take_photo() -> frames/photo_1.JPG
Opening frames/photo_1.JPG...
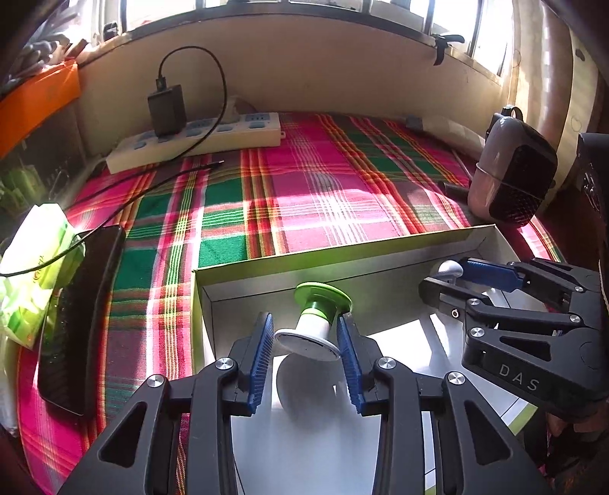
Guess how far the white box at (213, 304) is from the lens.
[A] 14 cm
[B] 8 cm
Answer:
[A] 14 cm
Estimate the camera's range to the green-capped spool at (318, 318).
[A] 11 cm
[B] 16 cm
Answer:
[A] 11 cm
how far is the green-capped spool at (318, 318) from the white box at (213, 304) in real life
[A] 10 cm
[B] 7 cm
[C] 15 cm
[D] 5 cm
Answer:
[B] 7 cm
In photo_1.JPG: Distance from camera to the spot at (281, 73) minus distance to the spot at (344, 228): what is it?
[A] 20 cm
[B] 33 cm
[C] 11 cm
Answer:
[C] 11 cm
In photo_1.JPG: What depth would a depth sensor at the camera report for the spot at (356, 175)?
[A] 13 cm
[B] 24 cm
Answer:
[B] 24 cm
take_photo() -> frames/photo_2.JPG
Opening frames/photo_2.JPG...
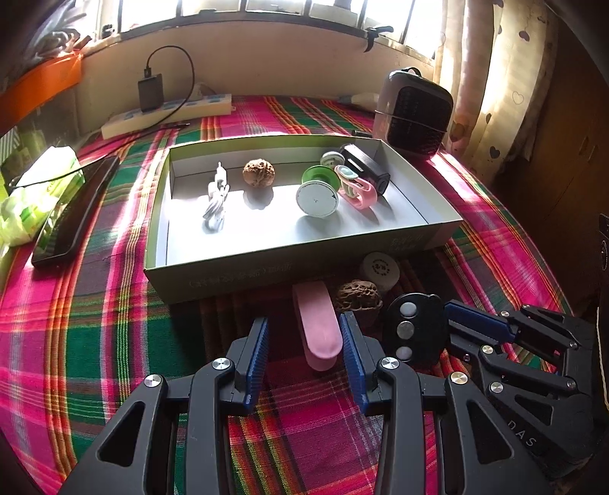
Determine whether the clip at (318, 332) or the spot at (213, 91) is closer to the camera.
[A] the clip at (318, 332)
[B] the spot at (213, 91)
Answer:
[A] the clip at (318, 332)
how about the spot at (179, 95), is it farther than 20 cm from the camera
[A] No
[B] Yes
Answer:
[B] Yes
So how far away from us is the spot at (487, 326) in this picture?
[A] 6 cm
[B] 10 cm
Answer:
[B] 10 cm
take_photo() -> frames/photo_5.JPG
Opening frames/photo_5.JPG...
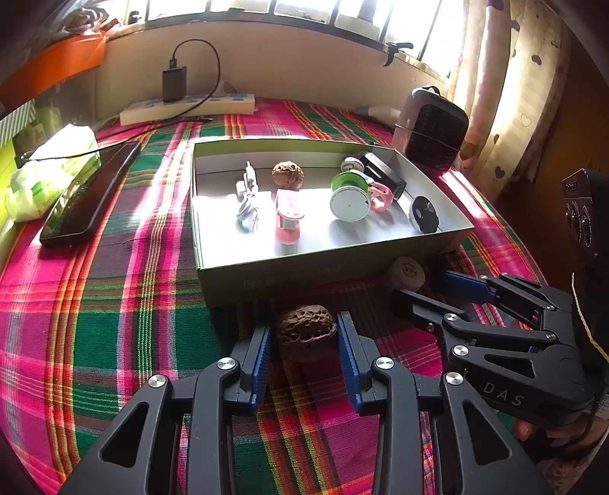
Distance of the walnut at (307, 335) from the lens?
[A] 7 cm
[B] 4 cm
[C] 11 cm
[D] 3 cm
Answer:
[C] 11 cm
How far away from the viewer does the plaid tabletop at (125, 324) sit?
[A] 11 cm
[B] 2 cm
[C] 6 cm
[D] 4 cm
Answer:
[A] 11 cm
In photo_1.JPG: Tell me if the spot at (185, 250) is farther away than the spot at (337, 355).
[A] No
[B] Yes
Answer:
[B] Yes
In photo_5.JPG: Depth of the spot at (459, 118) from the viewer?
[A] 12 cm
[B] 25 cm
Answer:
[B] 25 cm
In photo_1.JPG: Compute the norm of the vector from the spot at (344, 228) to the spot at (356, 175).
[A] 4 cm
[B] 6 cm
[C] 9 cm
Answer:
[C] 9 cm
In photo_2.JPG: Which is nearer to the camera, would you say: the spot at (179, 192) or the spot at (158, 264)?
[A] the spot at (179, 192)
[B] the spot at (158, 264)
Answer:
[B] the spot at (158, 264)
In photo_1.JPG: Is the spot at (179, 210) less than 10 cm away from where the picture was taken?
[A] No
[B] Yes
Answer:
[A] No
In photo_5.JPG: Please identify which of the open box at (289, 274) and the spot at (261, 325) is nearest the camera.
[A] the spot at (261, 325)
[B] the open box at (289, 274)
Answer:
[A] the spot at (261, 325)
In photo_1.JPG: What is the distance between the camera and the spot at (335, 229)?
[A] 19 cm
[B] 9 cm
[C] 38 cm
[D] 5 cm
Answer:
[A] 19 cm
